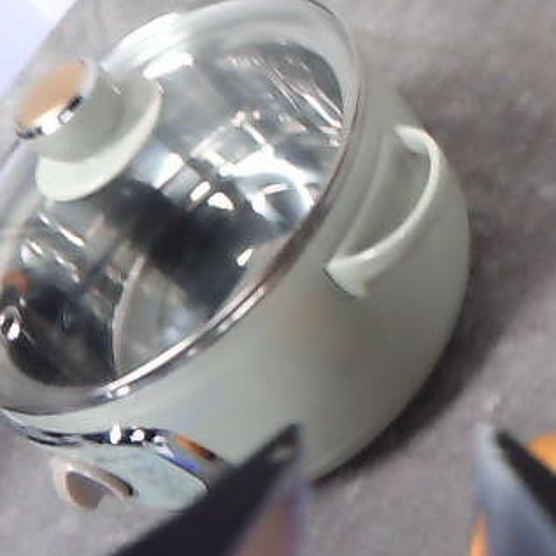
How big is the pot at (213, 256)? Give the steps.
Real size ≈ 22.1 cm
Edges: (7, 420), (403, 101)
Size in the image = √((403 - 7)² + (420 - 101)²) = 509 px
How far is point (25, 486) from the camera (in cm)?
51.3
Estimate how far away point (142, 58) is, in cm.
43.2
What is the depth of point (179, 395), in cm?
31.2
